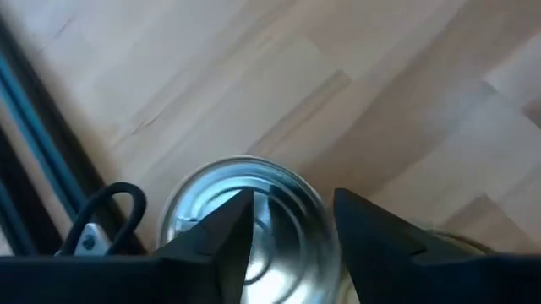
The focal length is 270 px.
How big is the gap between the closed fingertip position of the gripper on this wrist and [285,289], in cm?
3.7

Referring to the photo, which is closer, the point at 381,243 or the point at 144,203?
the point at 381,243

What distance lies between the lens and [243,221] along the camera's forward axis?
0.267 ft

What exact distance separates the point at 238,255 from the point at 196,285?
0.031 metres

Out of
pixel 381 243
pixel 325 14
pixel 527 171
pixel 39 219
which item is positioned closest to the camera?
pixel 381 243

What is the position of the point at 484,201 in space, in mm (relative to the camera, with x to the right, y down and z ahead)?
(106, 24, 135)

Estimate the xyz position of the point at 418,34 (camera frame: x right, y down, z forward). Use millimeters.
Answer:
(80, -66, 149)

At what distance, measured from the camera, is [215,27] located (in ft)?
0.592

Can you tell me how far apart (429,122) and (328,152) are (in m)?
0.055

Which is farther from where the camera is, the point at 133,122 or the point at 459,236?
the point at 133,122

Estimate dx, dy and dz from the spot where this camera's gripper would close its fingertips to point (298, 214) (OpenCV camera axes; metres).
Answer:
(0.001, 0.005, 0.003)

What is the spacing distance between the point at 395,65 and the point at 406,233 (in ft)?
0.371

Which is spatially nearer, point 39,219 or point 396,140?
point 396,140

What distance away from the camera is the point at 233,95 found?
0.173m

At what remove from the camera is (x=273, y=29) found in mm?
170

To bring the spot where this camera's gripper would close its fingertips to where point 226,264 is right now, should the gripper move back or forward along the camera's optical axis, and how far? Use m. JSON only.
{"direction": "back", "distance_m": 0.045}

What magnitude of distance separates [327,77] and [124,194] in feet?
0.505

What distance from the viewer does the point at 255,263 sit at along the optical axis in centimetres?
11.4

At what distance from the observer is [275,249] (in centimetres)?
11.3

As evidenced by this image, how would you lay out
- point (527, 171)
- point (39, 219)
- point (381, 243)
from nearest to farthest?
1. point (381, 243)
2. point (527, 171)
3. point (39, 219)

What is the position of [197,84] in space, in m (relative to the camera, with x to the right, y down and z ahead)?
(-0.050, -0.046, 0.180)

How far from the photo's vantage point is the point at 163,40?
0.623 ft

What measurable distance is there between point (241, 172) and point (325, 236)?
0.043 meters

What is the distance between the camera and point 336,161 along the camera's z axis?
0.154m

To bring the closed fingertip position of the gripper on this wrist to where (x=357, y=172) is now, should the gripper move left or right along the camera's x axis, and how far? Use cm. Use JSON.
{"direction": "right", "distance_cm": 3.7}

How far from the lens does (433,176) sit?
142 millimetres

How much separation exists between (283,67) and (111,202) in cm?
14.3
